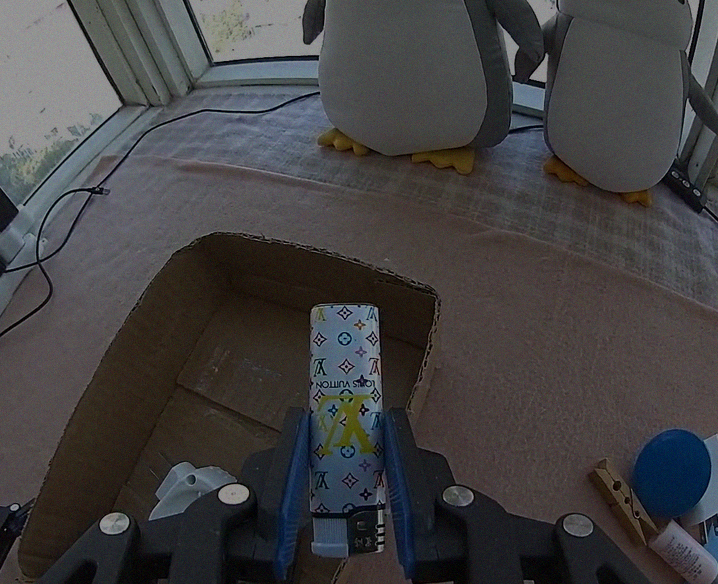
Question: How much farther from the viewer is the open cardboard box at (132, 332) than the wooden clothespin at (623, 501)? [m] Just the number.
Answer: 0.056

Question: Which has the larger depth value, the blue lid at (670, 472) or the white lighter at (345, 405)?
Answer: blue lid

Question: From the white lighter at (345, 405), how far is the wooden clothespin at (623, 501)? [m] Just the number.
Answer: 0.170

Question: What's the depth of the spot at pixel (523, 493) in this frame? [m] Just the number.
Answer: 0.180

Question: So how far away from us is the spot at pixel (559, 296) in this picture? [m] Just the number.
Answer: 0.243

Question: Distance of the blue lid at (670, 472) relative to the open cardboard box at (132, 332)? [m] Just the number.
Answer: 0.319

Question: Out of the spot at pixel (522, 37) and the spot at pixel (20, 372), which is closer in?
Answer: spot at pixel (522, 37)

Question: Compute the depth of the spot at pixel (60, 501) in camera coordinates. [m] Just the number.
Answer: 0.163

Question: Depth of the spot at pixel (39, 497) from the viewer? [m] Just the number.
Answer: 0.150

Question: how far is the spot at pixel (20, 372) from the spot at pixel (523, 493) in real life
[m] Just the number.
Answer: 0.440

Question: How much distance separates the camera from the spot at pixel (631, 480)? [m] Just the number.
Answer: 0.167

